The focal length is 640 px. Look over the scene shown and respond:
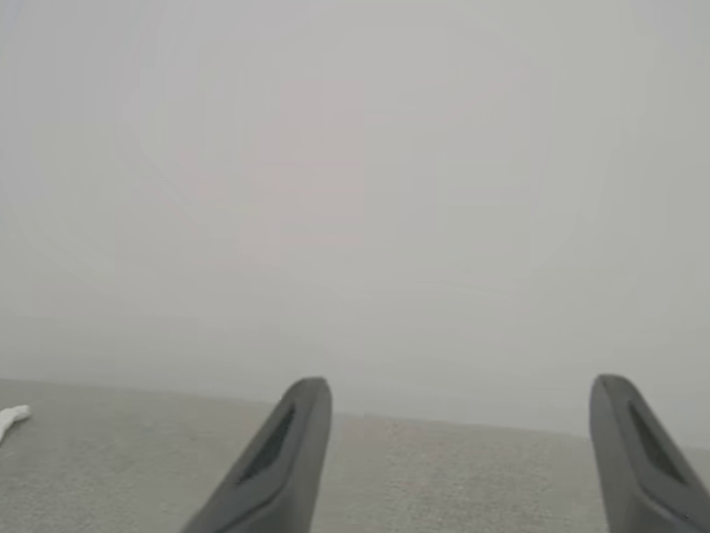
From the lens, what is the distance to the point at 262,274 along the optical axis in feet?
1.945

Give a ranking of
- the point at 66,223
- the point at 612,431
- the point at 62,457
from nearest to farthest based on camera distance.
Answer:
the point at 612,431 < the point at 62,457 < the point at 66,223

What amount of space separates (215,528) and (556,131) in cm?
44.6

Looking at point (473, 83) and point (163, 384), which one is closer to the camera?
point (473, 83)

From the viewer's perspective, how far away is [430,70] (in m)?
0.487

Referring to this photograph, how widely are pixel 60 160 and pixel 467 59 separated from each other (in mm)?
382

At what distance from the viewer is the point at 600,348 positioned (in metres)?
0.516

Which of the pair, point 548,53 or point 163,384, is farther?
point 163,384

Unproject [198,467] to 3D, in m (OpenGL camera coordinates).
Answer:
(-0.093, -0.121, -0.396)

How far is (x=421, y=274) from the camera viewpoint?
54.4cm

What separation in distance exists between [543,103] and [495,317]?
7.10 inches

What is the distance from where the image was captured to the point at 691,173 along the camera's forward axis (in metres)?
0.451

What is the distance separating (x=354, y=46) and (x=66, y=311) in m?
0.400

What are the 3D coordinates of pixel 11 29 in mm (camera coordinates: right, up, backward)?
(-294, 204, -593)

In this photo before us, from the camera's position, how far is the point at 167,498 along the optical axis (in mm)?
370

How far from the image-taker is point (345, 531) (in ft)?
1.068

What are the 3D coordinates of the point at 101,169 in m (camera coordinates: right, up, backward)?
(-0.225, 0.086, -0.610)

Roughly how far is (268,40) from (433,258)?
0.216 metres

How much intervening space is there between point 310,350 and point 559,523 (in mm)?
329

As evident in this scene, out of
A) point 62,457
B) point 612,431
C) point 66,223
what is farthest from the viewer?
point 66,223

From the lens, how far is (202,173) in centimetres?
57.8

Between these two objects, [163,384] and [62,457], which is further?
[163,384]

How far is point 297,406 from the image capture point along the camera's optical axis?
101mm
